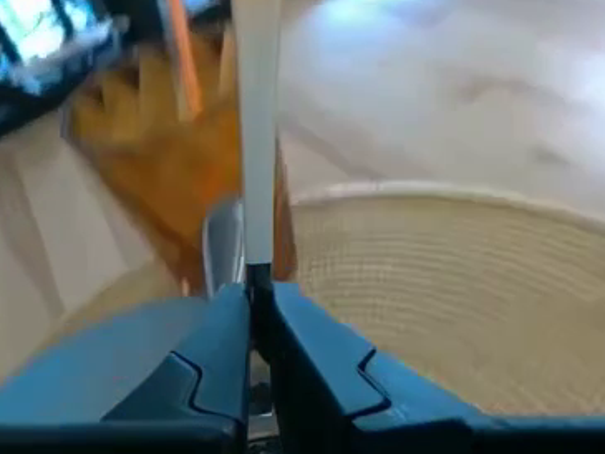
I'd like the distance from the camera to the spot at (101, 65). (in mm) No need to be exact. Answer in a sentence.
The range from the camera to the spot at (101, 65) is 502 millimetres.
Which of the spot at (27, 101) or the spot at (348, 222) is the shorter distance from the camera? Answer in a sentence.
Of the spot at (27, 101) and the spot at (348, 222), the camera is closer to the spot at (348, 222).
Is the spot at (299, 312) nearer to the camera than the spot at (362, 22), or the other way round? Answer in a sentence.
For the spot at (362, 22) versus the spot at (299, 312), closer to the camera is the spot at (299, 312).
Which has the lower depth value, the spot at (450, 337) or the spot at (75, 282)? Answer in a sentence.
Checking the spot at (450, 337) against the spot at (75, 282), the one with less depth is the spot at (450, 337).
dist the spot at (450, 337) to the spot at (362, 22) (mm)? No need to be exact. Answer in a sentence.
distance from the spot at (450, 337) to the spot at (362, 22) is roughly 318 millimetres
